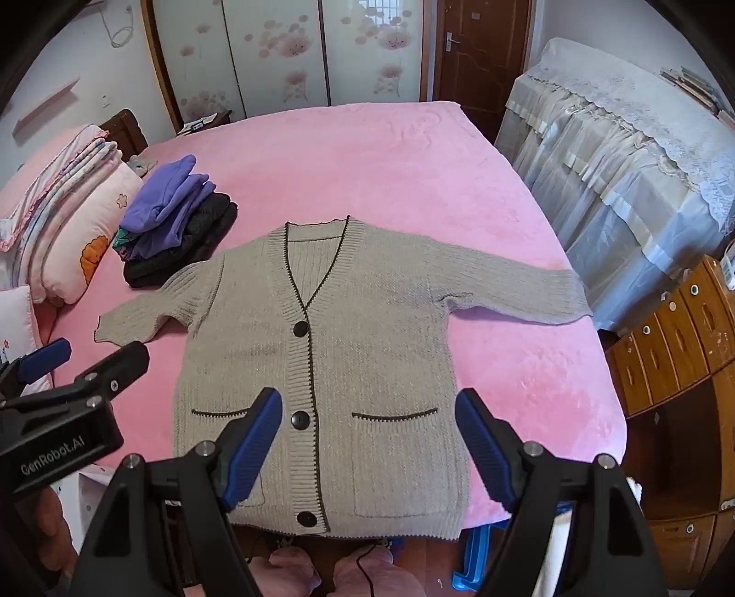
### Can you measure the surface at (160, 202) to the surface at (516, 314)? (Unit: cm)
80.0 centimeters

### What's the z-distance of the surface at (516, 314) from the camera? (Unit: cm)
47.5 centimeters

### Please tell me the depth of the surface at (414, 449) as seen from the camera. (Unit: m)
0.375 meters

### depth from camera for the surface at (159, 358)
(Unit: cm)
46.4 centimeters

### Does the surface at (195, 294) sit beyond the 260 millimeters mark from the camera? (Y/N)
Y

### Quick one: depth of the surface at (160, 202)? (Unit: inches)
18.8 inches

